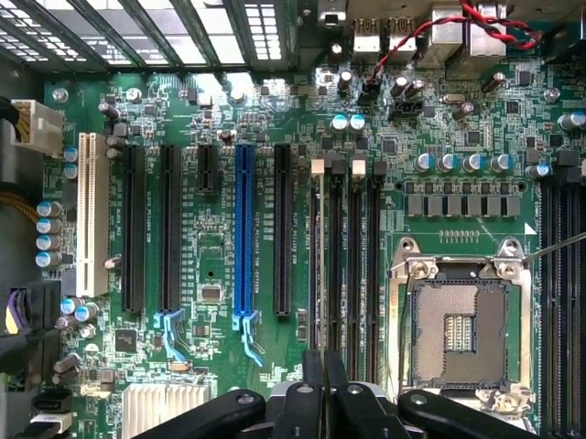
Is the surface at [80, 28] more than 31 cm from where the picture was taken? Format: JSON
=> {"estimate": false}
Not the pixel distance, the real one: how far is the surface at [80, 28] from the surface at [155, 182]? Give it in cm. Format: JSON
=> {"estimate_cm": 7.8}
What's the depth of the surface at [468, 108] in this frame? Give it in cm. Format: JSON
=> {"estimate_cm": 18.6}
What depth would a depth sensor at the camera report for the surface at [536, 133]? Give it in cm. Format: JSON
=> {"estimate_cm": 19.4}
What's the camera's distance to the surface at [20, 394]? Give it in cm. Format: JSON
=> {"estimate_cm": 19.3}
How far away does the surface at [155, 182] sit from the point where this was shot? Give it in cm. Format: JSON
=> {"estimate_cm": 20.0}
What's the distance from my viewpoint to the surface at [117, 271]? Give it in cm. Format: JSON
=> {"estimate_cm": 19.9}
